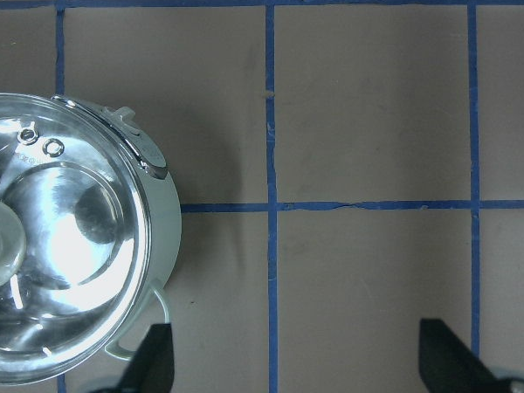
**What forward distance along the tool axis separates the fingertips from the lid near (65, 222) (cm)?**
Around 24.2 cm forward.

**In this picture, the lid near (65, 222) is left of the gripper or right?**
Pretty sure it's left.

